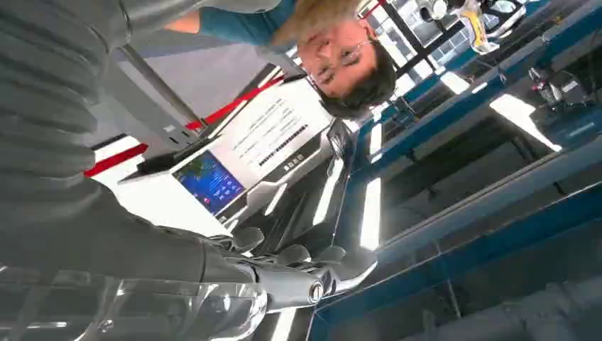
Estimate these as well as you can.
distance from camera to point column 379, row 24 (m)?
Close to 7.88 meters.
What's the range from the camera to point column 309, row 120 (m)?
Depth: 8.36 meters.
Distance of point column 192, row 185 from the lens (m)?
That's 9.20 meters.
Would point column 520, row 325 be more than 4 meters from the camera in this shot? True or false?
False
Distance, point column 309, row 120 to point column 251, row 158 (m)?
I'd say 2.05 meters.
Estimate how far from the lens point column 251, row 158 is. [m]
Looks like 9.01 meters.
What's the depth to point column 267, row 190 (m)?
Close to 9.22 meters.
